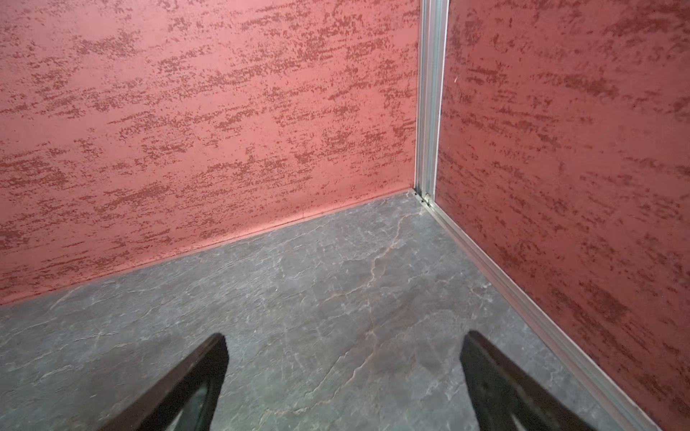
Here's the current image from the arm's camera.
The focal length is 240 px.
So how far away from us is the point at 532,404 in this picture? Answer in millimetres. Depth: 60mm.
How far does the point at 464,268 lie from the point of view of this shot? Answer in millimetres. I'd say 351mm.
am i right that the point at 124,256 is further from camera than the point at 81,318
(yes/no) yes
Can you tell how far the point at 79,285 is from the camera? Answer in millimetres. Depth: 451mm.
